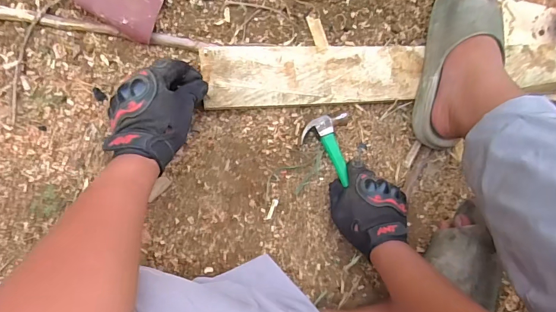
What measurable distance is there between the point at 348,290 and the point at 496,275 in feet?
0.631

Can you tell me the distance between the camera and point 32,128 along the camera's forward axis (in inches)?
20.53

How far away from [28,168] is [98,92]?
0.446 ft

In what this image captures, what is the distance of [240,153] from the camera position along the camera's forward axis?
56.8cm

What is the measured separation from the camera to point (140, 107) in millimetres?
425

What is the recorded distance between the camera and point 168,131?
43.2 cm

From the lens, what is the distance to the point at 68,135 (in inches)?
20.73

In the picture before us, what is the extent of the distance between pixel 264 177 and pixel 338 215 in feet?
0.416

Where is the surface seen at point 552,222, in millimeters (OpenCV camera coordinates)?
(258, 62, 321)

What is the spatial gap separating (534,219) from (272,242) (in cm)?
33.2

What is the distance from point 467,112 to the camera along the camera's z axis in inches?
19.60

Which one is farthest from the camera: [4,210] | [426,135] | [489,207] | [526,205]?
[426,135]

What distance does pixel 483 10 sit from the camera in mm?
548

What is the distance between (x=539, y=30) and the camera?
26.84 inches

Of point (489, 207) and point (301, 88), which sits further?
point (301, 88)

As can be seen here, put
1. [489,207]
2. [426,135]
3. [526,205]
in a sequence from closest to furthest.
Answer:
[526,205] < [489,207] < [426,135]

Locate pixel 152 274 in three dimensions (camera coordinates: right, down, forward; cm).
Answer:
(-12.7, 12.2, 37.8)

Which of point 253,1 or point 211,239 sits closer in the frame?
point 211,239

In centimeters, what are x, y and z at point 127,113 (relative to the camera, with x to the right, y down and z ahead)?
(-16.7, -4.7, 42.7)

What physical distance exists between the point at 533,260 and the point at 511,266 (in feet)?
0.095

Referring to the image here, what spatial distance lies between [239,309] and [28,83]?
0.416m

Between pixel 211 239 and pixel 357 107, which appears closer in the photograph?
pixel 211 239

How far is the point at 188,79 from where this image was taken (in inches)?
19.63
